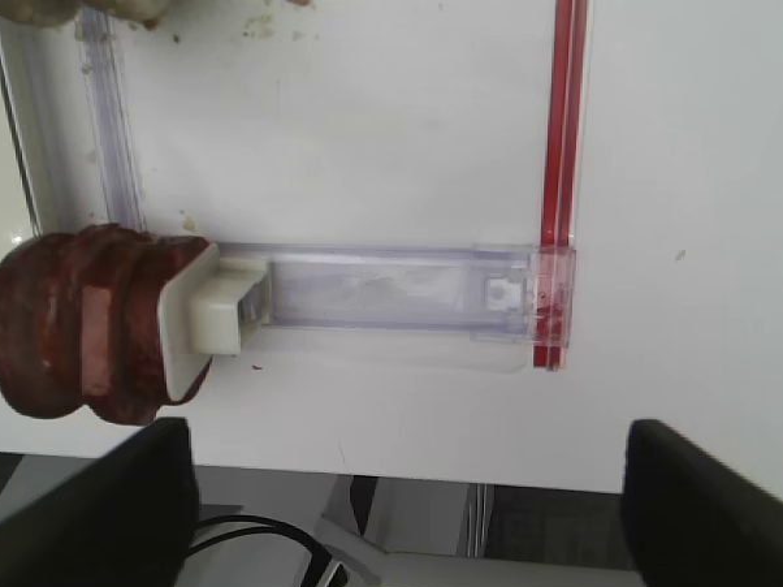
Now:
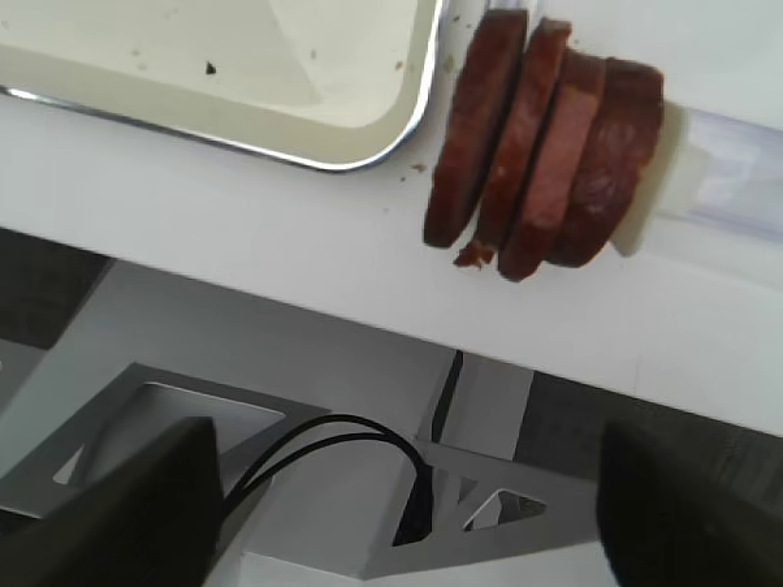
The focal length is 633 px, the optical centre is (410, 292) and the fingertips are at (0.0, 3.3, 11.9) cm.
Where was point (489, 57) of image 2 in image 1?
out of view
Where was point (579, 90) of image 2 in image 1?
[94, 287]
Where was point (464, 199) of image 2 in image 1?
[37, 386]
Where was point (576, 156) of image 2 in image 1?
[105, 337]
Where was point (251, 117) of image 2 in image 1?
out of view
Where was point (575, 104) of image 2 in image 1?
[94, 298]
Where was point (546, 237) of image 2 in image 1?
[109, 398]
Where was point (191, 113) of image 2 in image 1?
out of view
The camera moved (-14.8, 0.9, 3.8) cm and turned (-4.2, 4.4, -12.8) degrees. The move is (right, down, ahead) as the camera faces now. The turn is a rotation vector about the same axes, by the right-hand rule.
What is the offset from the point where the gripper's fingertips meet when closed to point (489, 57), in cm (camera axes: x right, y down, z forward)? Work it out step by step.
Match in image 1: out of view, so can't triangulate
Depth by eye ≈ 14.4 cm
Right of the camera = (x - centre x) × depth / focal length = (489 - 410) × 14.4 / 633 = 1.8 cm
Down from the camera = (y - centre y) × depth / focal length = (57 - 292) × 14.4 / 633 = -5.3 cm
Offset = (right, down, depth) - fingertips = (1.8, -5.3, 14.4) - (0.0, 3.3, 11.9) = (1.8, -8.6, 2.5) cm
Would closing now pinch that exact spot? no
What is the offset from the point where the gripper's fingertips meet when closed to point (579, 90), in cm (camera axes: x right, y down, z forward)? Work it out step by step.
Match in image 1: (94, 287)
Lens distortion: small
With the camera's turn undone = (94, 287) rotated by (4.2, -4.4, 12.8) degrees = (43, 160)
Shift in x = 43 - 579 = -536 px
Pixels from centre = 43 - 410 = -367 px
Depth = (focal length × move right - pixels from centre × move ahead) / shift = (633 × (-14.8) - (-367) × 3.8) / (-536) = (-9368.4 - (-1394.6)) / (-536) = -7973.8 / (-536) = 14.9 cm
Right of the camera = (x - centre x) × depth / focal length = (579 - 410) × 14.9 / 633 = 4.0 cm
Down from the camera = (y - centre y) × depth / focal length = (90 - 292) × 14.9 / 633 = -4.8 cm
Offset = (right, down, depth) - fingertips = (4.0, -4.8, 14.9) - (0.0, 3.3, 11.9) = (4.0, -8.1, 3.0) cm
Would closing now pinch that exact spot? no
